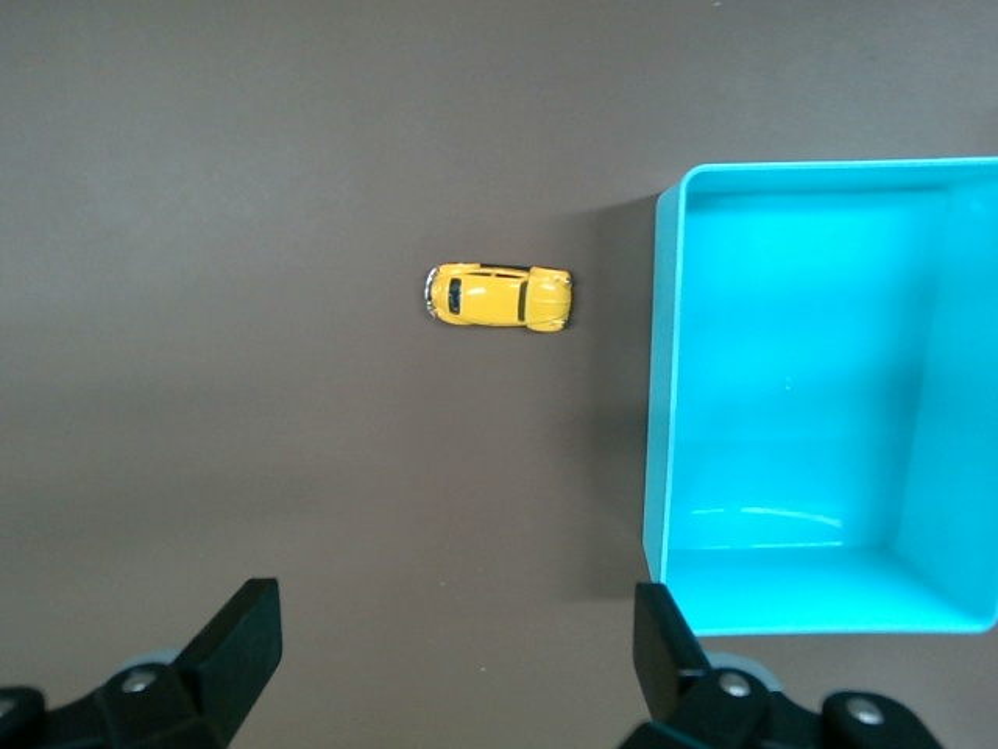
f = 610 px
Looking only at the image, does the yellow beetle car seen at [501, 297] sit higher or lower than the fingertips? The yellow beetle car seen at [501, 297] is higher in the image.
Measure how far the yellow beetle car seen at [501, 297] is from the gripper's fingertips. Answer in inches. Measured at the fingertips, my distance to the yellow beetle car seen at [501, 297] is 11.9 in.
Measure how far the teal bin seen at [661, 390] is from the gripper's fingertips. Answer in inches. Measured at the fingertips, my distance to the teal bin seen at [661, 390] is 11.6 in.
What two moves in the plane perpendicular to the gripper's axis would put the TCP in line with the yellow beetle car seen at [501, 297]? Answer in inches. Aligning the claw with the yellow beetle car seen at [501, 297] in the end effector's frame takes 0.5 in right and 3.3 in up.
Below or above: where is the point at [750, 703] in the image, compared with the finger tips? The point at [750, 703] appears below the finger tips in the image.
